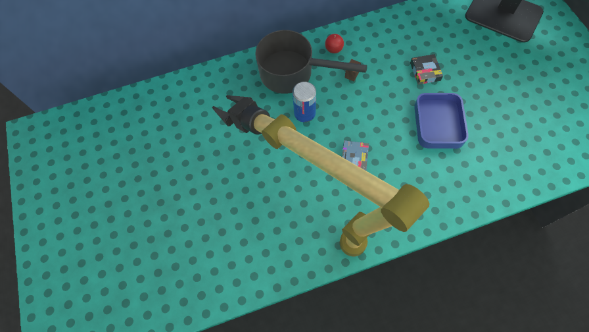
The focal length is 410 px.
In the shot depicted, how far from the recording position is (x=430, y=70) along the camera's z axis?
127.3 centimetres

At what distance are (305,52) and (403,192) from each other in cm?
76.8

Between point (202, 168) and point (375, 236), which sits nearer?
point (375, 236)

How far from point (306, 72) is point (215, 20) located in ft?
1.39

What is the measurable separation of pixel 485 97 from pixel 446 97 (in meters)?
0.13

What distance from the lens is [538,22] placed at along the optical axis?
135.5 cm

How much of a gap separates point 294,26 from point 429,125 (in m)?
0.68

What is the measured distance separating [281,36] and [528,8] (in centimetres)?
83.5

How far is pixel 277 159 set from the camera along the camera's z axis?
119.8 centimetres

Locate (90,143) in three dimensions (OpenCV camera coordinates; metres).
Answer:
(-0.612, -0.066, 1.240)

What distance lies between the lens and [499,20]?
1361 mm

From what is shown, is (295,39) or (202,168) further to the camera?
(295,39)

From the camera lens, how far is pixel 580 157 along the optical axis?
3.833ft

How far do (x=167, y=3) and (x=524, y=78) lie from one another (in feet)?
3.73

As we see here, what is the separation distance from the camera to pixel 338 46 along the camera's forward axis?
1.30 m

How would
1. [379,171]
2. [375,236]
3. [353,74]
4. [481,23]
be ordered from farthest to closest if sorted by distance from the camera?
[481,23]
[353,74]
[379,171]
[375,236]

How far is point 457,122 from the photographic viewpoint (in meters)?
1.22

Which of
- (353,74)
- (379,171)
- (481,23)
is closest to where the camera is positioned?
(379,171)

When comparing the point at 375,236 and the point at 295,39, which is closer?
the point at 375,236

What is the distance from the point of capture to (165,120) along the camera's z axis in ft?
4.15

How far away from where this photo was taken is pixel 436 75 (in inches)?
49.79

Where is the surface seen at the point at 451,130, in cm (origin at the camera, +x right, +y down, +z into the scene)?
(46.2, -10.5, 121.4)

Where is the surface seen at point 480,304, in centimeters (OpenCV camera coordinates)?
(80.1, 59.5, 177.9)
